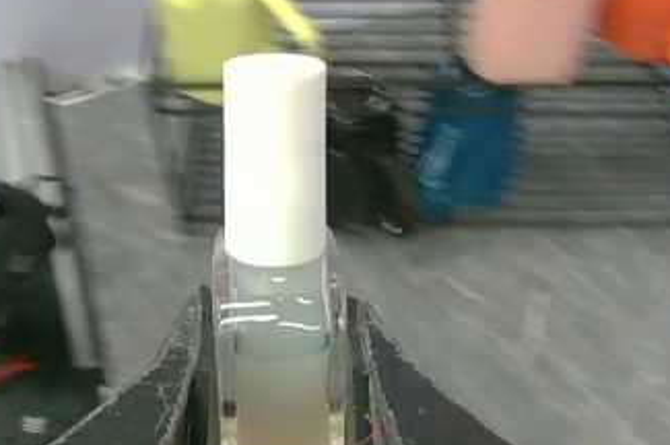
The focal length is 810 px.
The estimated length of the white cap at (273, 91) is 32 mm.
The breadth of the white cap at (273, 91) is about 15 mm.
In the real scene, the orange mug at (666, 9) and the bottle at (283, 349) are separated by 508 mm, point to point.
